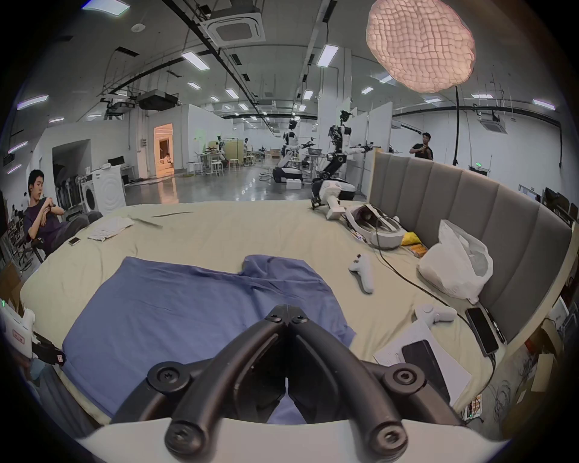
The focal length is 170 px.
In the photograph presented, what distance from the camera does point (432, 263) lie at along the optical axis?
40.1cm

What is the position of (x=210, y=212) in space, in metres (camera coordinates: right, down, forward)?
(-0.407, -0.102, 0.813)

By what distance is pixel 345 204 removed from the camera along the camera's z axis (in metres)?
1.021

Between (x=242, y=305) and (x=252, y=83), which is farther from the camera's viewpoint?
(x=252, y=83)

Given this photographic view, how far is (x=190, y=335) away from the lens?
0.820 feet

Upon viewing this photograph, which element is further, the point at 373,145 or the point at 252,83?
the point at 252,83

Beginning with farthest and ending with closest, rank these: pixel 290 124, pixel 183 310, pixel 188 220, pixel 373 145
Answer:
pixel 290 124 → pixel 373 145 → pixel 188 220 → pixel 183 310

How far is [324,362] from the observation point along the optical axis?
0.187 feet

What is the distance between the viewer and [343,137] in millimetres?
2141

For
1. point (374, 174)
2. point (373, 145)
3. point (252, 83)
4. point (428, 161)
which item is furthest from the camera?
point (252, 83)

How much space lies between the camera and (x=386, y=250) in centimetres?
54.9

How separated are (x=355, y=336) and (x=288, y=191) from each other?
10.314 feet

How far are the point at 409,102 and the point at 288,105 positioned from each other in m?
5.372

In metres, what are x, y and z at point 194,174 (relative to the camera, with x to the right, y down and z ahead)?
(-3.282, -1.973, 5.142)

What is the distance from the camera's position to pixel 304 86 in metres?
5.147

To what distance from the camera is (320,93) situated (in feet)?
14.752

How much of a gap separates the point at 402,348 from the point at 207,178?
5.337 m

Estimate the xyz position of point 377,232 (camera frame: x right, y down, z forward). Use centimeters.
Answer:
(30.6, 0.3, 54.6)

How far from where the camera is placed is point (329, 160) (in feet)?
8.196

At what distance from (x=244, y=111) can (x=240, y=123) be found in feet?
2.155

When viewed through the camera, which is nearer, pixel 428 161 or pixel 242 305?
pixel 242 305

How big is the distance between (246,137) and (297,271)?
715.4 cm

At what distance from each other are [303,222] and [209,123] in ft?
25.074
